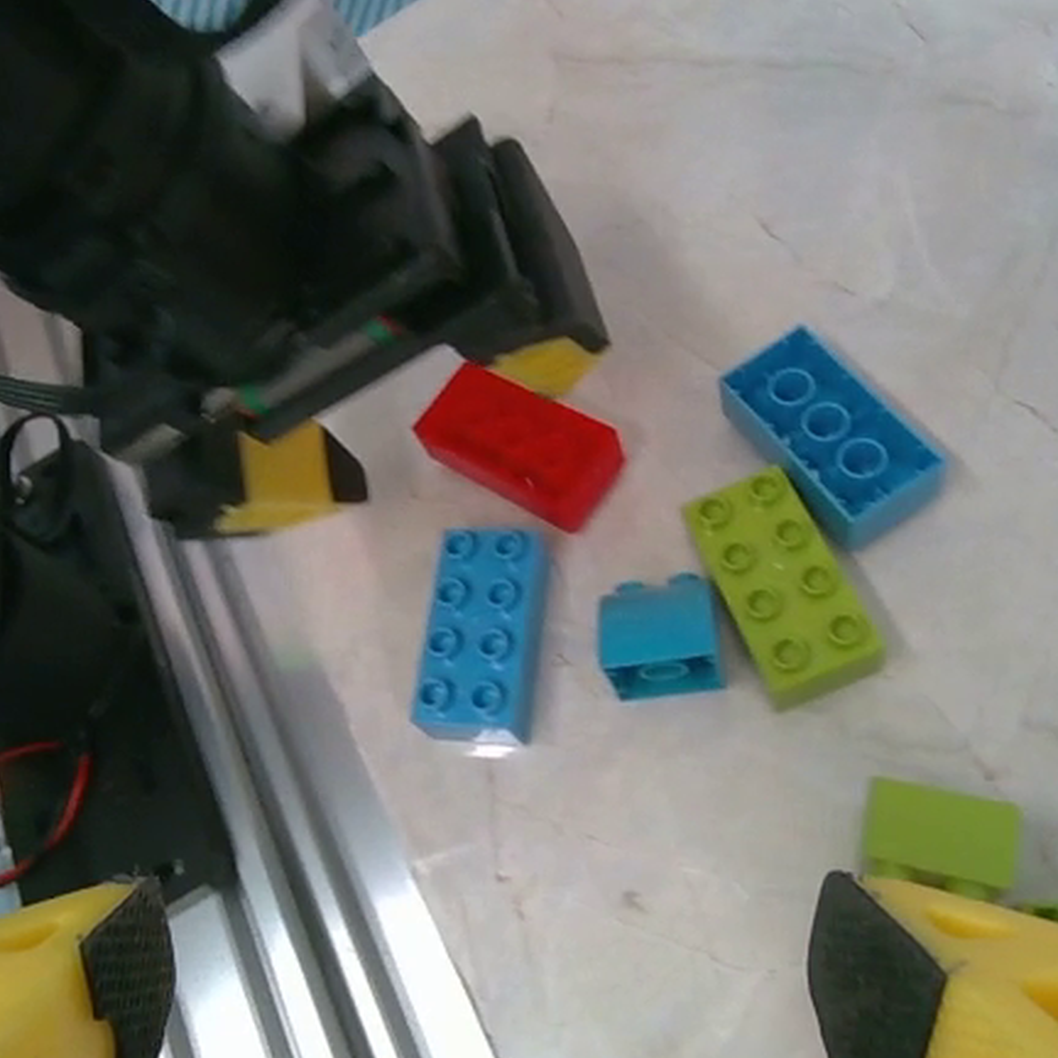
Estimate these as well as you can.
From the viewpoint of this photo, the small blue lego at pixel (863, 468) is 278 mm away.
In real life, the lime green lego at pixel (809, 633) is about 64 mm long.
The object referred to as the small blue lego at pixel (863, 468) is roughly 66 mm long.
From the image, the width of the lime green lego at pixel (809, 633) is estimated at 32 mm.
The real-world width of the small blue lego at pixel (863, 468) is close to 34 mm.
